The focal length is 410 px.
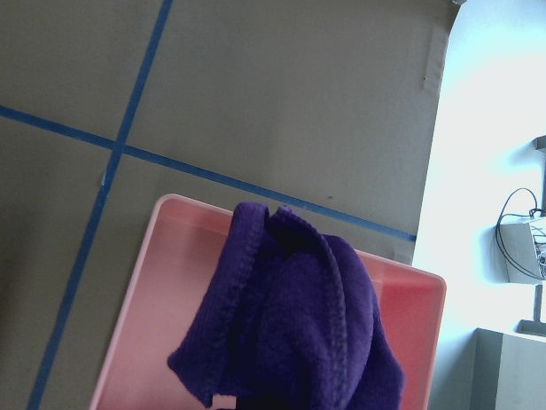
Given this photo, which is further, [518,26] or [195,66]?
[518,26]

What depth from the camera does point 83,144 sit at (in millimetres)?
427

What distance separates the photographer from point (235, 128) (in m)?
0.49

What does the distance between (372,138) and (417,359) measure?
28.2cm

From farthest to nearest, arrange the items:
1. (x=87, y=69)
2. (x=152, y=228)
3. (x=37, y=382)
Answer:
1. (x=87, y=69)
2. (x=37, y=382)
3. (x=152, y=228)

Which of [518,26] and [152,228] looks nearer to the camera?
[152,228]

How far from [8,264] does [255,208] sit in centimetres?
35.4

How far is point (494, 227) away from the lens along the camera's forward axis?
1495mm

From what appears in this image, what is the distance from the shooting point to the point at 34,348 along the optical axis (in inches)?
15.54

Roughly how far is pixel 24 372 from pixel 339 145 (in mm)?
425

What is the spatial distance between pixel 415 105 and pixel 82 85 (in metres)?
0.43

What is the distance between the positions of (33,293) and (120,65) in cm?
25.1

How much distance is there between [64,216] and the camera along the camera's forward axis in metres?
0.41

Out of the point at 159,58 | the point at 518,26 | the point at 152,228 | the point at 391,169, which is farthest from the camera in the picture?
the point at 518,26

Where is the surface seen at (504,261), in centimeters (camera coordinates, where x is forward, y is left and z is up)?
(149.8, -85.2, -20.7)

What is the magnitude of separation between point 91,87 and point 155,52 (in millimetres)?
81

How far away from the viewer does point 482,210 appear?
148.4 centimetres

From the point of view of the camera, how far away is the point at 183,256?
450 millimetres

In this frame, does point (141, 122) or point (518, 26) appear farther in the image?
point (518, 26)

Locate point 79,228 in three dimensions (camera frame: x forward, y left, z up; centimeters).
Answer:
(41.8, 19.6, -2.4)

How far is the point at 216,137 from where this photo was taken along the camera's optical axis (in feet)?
1.57

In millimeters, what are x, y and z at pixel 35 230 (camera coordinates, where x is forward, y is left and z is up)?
(404, 233, -25)

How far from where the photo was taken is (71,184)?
41.9cm
